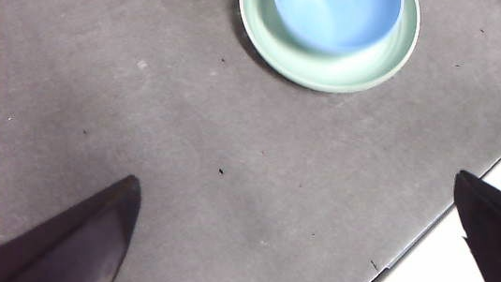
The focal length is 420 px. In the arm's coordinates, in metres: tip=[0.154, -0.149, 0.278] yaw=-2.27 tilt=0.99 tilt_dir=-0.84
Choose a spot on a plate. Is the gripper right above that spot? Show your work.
Plate: pixel (273, 37)
Spot straight below the gripper: below the picture
Error right in the picture ~ 0.019 m
Error up in the picture ~ 0.265 m
Picture right, in the arm's axes = (cos(yaw), sin(yaw)) = (cos(-2.27), sin(-2.27)) = (-0.644, -0.765)
Picture up, in the arm's axes = (-sin(yaw), cos(yaw)) = (0.765, -0.644)
Move = error right * picture right + error up * picture up = 0.019 * (-0.644, -0.765) + 0.265 * (0.765, -0.644) = (0.190, -0.185) m
Target = tip + move = (0.154, -0.149) + (0.190, -0.185) = (0.344, -0.334) m
Length of the move = sqrt(0.190**2 + (-0.185)**2) = 0.265 m
Lined up (within 0.02 m)? 0.265 >= 0.02, so no
